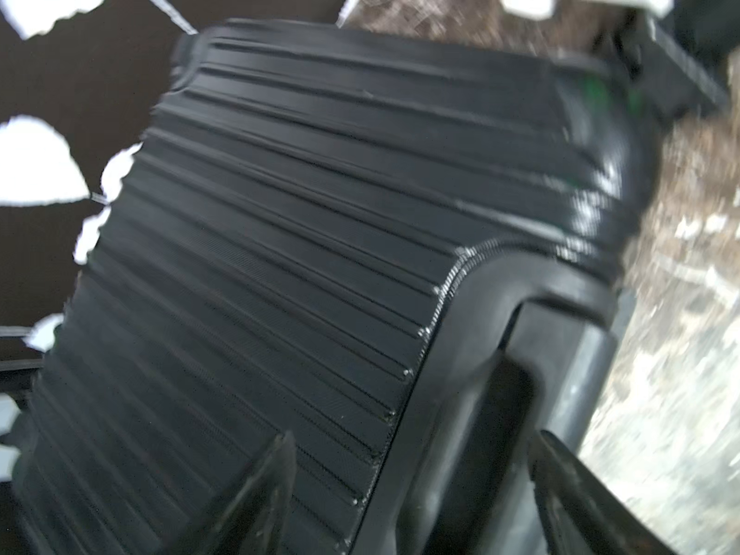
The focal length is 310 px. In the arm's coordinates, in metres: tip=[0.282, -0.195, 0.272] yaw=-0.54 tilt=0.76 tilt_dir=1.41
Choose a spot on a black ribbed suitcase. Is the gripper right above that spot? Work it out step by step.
Black ribbed suitcase: pixel (351, 272)
Where the gripper would land: (438, 421)
Offset right in the picture ≈ -0.042 m
Offset up in the picture ≈ 0.062 m
Picture right, in the arm's axes = (cos(yaw), sin(yaw)) = (cos(-0.54), sin(-0.54)) = (0.858, -0.514)
Picture up, in the arm's axes = (-sin(yaw), cos(yaw)) = (0.514, 0.858)
Move = offset right × picture right + offset up × picture up = -0.042 × (0.858, -0.514) + 0.062 × (0.514, 0.858) = (-0.004, 0.075) m
New position = tip + move = (0.282, -0.195) + (-0.004, 0.075) = (0.278, -0.120) m
Distance to move = √((-0.004)² + 0.075²) = 0.075 m
Lined up (within 0.02 m)? 0.075 ≥ 0.02, so no
